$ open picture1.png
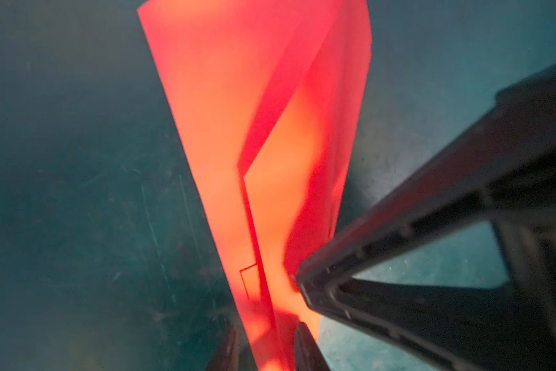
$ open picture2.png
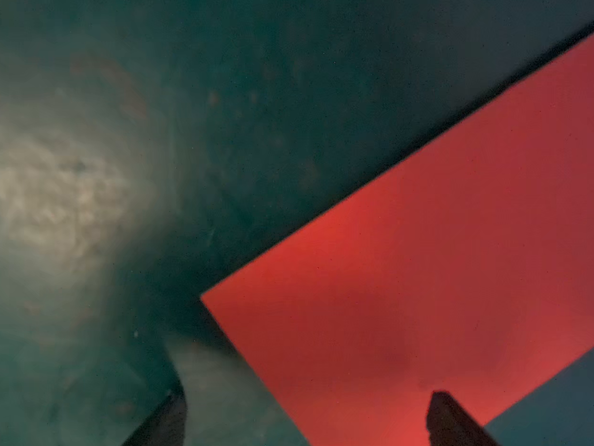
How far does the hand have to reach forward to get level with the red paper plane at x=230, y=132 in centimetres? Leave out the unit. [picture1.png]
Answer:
3.2
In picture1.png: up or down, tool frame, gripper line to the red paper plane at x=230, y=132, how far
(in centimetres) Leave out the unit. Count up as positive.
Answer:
7.0
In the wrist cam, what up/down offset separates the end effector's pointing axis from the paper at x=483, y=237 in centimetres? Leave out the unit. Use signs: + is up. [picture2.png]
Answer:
4.3
